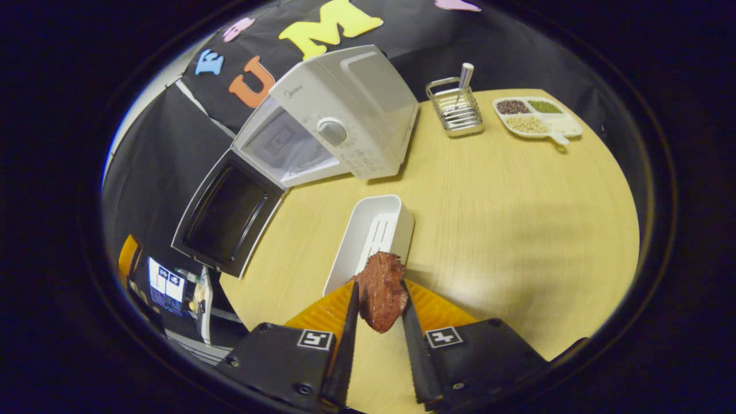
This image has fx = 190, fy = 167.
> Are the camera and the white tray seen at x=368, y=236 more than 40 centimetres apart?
no
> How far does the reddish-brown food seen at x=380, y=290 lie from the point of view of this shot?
11.3 centimetres
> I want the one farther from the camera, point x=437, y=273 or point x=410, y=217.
point x=410, y=217
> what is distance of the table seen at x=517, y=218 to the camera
16.7 centimetres
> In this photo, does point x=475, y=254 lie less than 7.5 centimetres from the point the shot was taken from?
no
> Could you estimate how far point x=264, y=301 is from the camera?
31.1 centimetres
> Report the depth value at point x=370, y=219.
25.9 centimetres
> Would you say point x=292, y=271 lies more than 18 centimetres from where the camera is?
yes
